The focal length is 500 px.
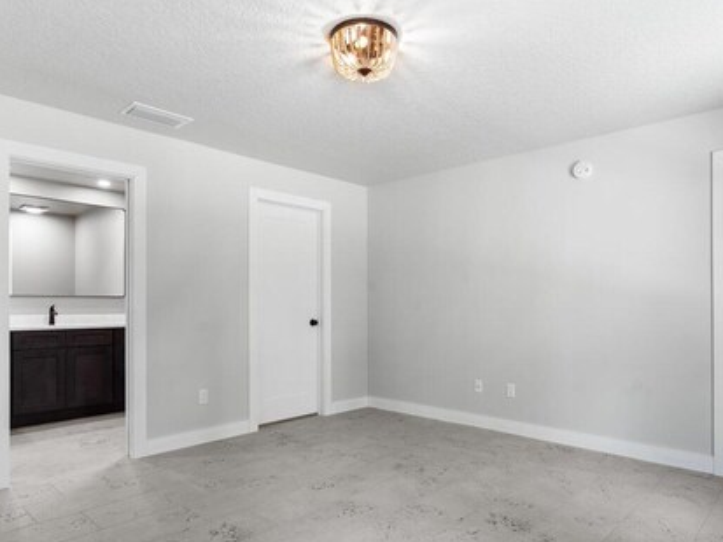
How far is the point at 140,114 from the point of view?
351 centimetres

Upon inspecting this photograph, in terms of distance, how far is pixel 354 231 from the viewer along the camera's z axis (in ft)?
18.1

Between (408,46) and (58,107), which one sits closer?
(408,46)

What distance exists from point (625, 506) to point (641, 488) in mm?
349

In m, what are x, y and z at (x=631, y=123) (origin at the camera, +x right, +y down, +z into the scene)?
(1.95, -1.06, 3.63)

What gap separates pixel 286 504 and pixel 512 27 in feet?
9.04

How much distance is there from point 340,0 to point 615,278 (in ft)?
9.24

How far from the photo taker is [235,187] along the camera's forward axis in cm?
446

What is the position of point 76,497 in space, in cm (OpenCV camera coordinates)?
(-169, 135, 294)

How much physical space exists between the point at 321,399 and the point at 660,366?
3.11 m

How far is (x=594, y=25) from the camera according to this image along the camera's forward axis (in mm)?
2387

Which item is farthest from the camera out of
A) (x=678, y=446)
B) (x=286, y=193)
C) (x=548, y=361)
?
(x=286, y=193)

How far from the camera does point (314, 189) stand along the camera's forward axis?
511cm

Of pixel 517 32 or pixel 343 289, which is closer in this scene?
pixel 517 32

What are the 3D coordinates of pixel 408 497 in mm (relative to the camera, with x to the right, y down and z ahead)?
(283, 1349, 2879)

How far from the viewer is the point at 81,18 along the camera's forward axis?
2.39 meters

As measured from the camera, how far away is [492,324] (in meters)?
4.50

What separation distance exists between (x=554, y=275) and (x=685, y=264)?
3.12 ft

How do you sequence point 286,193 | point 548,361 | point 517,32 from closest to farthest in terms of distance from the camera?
point 517,32
point 548,361
point 286,193

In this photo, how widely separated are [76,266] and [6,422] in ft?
8.43

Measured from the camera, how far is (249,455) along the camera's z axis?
147 inches

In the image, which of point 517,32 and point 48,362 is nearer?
point 517,32

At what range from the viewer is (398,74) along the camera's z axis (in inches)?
114
